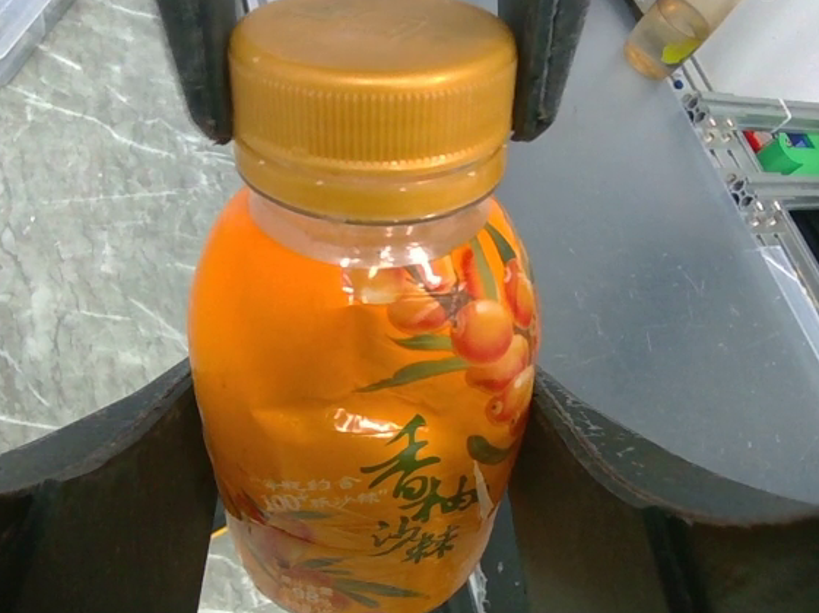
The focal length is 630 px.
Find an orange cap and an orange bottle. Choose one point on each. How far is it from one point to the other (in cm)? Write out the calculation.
Orange cap: at (370, 69), depth: about 7.4 cm
Orange bottle: at (365, 320), depth: about 8.8 cm
Gap in the image plane: about 3.0 cm
Depth gap = 8.8 - 7.4 = 1.4 cm
Straight-line distance = sqrt(gap in the image plane^2 + depth gap^2) = sqrt(3.0^2 + 1.4^2) = 3.3 cm
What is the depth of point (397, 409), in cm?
9.5
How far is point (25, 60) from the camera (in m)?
0.47
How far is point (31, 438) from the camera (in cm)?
36.2
